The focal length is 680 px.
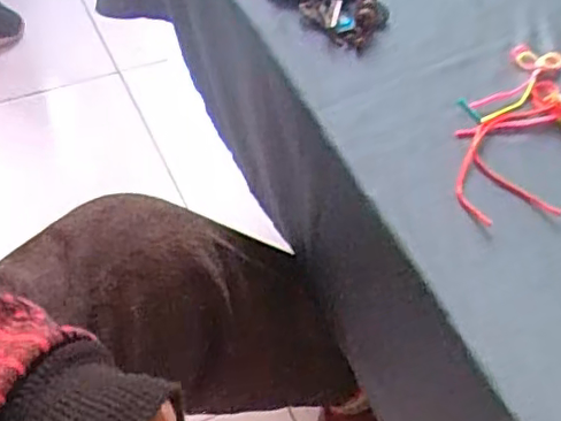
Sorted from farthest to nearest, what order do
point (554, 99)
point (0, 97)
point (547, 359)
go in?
point (0, 97)
point (554, 99)
point (547, 359)

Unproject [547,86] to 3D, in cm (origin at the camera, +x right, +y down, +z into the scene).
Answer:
(21.9, -10.2, 57.4)

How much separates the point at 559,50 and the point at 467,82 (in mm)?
101

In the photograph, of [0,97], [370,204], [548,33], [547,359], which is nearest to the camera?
[547,359]

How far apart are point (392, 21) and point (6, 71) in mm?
791

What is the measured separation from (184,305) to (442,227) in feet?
0.596

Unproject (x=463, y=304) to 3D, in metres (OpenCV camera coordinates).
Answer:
(0.114, 0.058, 0.432)

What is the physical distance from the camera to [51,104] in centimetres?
115.5

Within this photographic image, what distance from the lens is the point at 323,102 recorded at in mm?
539

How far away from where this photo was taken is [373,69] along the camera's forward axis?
0.568m

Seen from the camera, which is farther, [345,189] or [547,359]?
[345,189]

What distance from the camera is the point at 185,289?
1.506 feet

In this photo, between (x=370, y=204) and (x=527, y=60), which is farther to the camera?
(x=527, y=60)

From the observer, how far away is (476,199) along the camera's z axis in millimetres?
491

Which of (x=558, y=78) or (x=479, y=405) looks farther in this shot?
(x=558, y=78)

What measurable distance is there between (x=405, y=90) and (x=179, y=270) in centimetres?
23.7

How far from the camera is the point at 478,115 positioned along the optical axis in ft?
1.782

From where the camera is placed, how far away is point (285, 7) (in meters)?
0.619

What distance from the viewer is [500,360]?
41.5 centimetres

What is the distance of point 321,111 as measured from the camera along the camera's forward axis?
0.533m

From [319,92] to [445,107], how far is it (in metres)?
0.100

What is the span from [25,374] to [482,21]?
0.541 m

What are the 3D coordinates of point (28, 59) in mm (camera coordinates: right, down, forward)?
(-439, -263, 1163)
